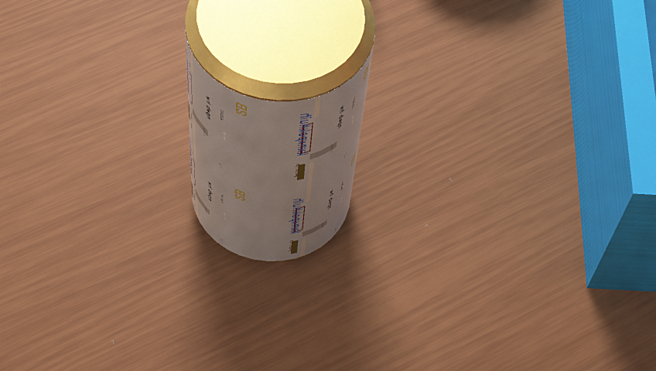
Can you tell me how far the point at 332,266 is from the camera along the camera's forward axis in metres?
0.558

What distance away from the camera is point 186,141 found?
58.6 cm

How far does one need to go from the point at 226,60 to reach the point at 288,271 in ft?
0.412

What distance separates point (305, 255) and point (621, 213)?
0.128 metres

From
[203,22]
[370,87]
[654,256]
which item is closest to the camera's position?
[203,22]

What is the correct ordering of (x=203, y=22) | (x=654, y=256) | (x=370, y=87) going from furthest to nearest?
(x=370, y=87) → (x=654, y=256) → (x=203, y=22)

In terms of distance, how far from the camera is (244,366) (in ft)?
1.746

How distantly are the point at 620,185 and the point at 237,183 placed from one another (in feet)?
0.474

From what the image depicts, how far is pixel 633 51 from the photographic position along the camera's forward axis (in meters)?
0.531

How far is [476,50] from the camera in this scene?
0.621m

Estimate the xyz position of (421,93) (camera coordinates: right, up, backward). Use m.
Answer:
(0.042, 0.041, -0.607)

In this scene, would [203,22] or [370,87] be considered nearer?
[203,22]

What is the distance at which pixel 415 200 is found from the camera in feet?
1.893

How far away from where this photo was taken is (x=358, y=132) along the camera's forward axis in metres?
0.512

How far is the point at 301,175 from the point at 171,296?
8.6 centimetres

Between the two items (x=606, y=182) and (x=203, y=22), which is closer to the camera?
(x=203, y=22)

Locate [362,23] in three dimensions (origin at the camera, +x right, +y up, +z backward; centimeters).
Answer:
(1.2, 5.6, -47.0)

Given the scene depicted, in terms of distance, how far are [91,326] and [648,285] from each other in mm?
225

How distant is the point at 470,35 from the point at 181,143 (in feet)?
0.472

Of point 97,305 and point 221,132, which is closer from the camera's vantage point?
point 221,132

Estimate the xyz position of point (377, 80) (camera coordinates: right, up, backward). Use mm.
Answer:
(22, 47, -609)

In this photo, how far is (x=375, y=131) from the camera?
0.594 metres

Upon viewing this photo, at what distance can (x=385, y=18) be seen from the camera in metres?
0.628
